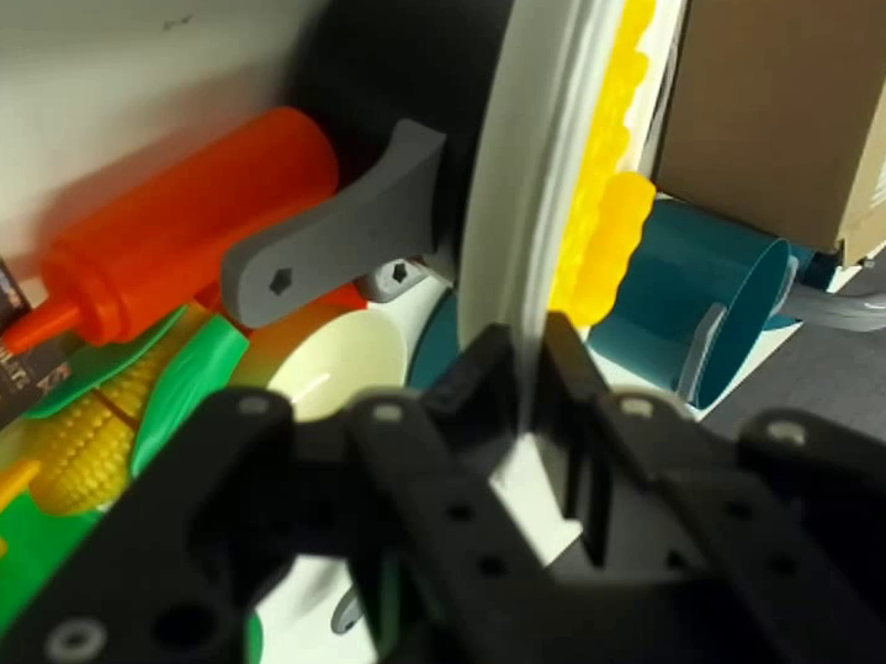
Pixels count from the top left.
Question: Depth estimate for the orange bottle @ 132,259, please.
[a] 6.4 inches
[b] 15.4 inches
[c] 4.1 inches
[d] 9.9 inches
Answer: [d]

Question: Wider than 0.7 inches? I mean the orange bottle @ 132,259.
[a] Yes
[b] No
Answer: [a]

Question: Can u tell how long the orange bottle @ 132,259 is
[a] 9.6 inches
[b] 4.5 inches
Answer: [b]

